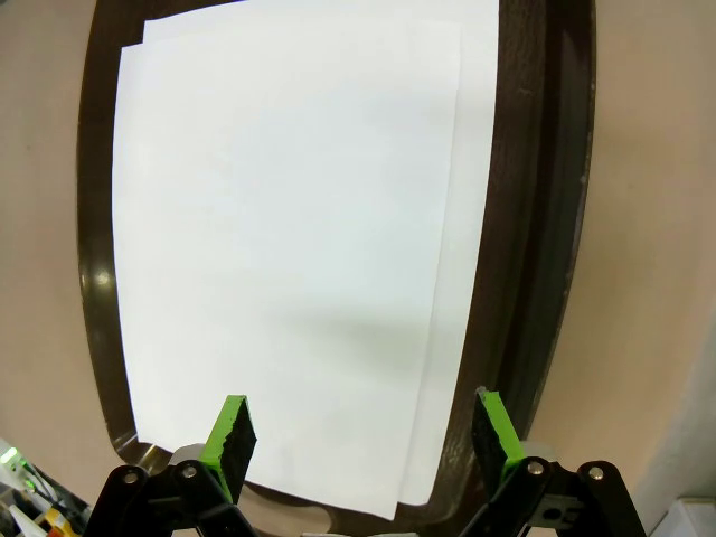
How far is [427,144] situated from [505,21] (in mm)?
75

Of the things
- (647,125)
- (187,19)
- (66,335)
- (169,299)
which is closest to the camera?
(647,125)

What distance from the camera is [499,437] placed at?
10.2cm

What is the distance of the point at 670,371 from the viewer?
6.97 inches

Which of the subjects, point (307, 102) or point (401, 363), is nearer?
point (307, 102)

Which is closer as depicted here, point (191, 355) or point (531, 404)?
point (531, 404)

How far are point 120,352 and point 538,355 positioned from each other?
273 mm

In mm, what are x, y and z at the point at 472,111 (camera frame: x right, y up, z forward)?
(53, 79, 173)

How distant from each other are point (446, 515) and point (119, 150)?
32.3 centimetres

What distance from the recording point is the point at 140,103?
209mm

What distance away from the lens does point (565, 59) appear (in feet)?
0.49

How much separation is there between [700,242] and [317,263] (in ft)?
0.69

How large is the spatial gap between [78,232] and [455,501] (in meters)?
0.30

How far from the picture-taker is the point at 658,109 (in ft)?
0.49

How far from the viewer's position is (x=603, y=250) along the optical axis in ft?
0.57

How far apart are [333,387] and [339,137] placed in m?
0.14

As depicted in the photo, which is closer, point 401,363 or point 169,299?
point 401,363

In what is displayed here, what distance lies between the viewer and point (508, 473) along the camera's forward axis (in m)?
0.09

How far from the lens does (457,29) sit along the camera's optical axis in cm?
16.3

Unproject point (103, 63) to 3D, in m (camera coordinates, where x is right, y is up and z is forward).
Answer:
(-0.164, 0.139, 0.194)

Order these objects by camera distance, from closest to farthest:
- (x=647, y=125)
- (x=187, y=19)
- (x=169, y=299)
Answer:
(x=647, y=125), (x=187, y=19), (x=169, y=299)

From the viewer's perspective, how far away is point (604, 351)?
0.18 metres

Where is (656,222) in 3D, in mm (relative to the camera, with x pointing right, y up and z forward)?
(149, 29, 164)
